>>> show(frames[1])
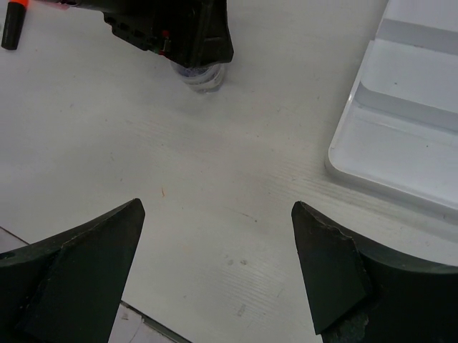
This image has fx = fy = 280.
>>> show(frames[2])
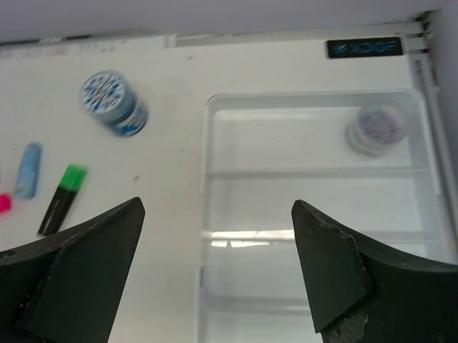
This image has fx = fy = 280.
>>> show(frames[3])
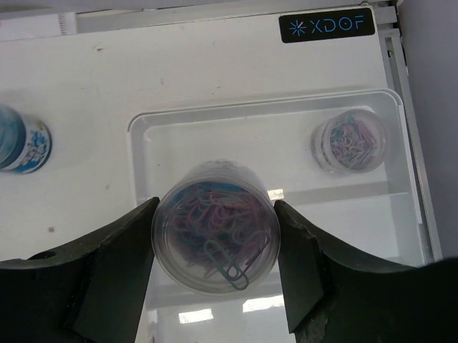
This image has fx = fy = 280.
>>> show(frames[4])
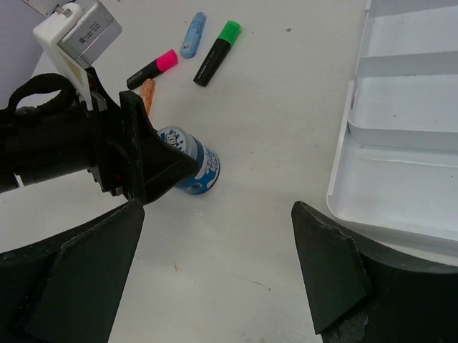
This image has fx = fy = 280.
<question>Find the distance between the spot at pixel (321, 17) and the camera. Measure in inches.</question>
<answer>14.1</answer>
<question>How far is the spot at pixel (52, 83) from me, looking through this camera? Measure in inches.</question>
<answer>8.3</answer>
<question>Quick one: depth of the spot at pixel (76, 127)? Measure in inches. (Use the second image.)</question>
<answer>16.8</answer>
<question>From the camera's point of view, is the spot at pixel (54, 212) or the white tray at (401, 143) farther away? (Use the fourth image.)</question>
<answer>spot at pixel (54, 212)</answer>
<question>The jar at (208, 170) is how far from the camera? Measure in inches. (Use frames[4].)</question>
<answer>13.2</answer>
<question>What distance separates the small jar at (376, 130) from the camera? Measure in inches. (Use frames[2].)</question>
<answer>13.0</answer>
